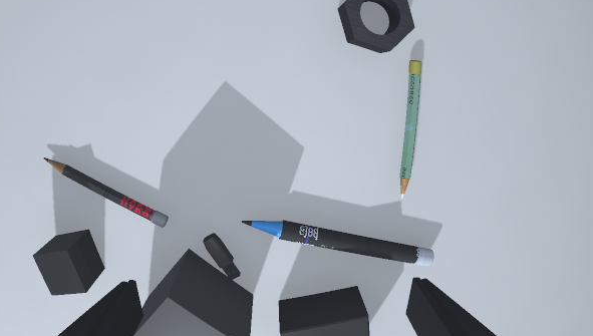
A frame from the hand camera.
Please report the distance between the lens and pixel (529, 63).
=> Its depth is about 8.5 inches.
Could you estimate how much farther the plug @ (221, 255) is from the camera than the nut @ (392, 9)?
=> The plug @ (221, 255) sits 1.3 inches further back.
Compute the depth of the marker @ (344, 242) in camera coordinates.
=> 8.9 inches.
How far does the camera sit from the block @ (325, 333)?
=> Depth: 8.5 inches.
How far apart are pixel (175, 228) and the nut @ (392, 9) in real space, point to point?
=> 8.0 inches
